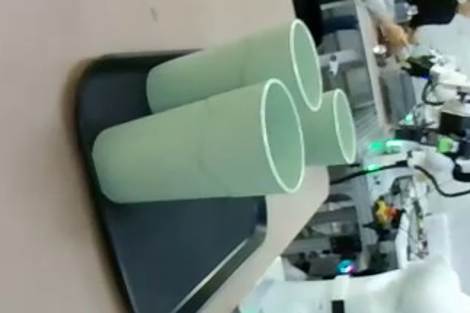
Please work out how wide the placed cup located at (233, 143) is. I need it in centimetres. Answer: 6.9
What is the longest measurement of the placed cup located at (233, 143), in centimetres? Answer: 16.9
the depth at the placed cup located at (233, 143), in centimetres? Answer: 36.1
